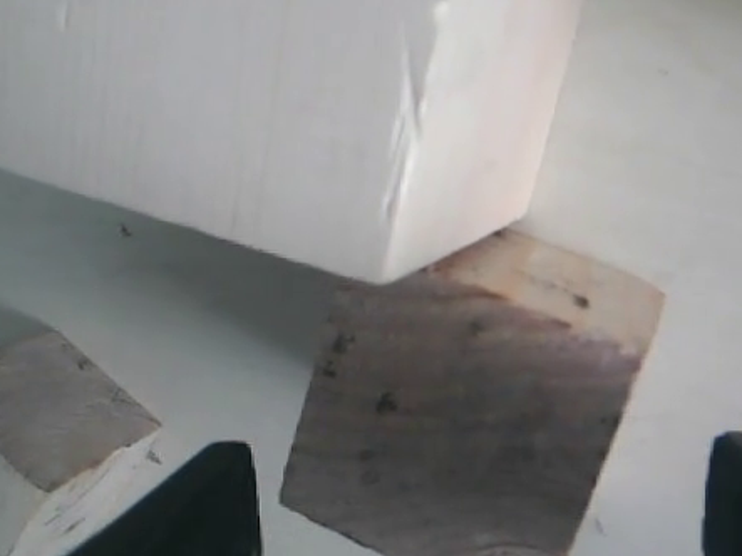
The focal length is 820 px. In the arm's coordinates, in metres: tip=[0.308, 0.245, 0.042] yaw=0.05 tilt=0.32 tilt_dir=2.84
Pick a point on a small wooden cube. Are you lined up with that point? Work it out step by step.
Small wooden cube: at (471, 384)
Where the gripper would land: (494, 475)
Offset right in the image ≈ -0.004 m
Offset up in the image ≈ 0.014 m
Image right, in the arm's axes = (cos(yaw), sin(yaw)) = (cos(0.05), sin(0.05)) = (0.999, 0.050)
Image up, in the arm's axes = (-sin(yaw), cos(yaw)) = (-0.050, 0.999)
Move = offset right · image right + offset up · image up = -0.004 · (0.999, 0.050) + 0.014 · (-0.050, 0.999) = (-0.005, 0.014) m
Goal = tip + move = (0.308, 0.245) + (-0.005, 0.014) = (0.303, 0.259) m
Length of the move = √((-0.005)² + 0.014²) = 0.015 m
Lined up (within 0.02 m)? 0.015 < 0.02, so yes
